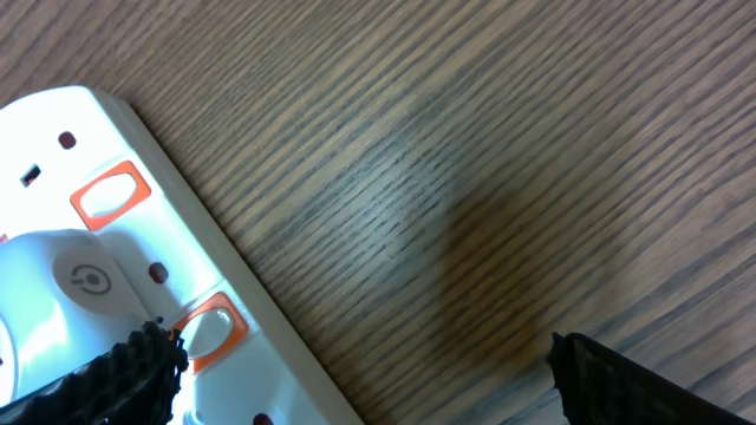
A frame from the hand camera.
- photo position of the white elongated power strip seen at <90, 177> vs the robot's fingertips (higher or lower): higher
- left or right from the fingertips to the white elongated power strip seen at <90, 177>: left
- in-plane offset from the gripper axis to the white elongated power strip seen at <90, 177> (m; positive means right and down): -0.09, -0.03
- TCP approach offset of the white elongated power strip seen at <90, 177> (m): 0.04
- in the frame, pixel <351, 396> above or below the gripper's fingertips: below
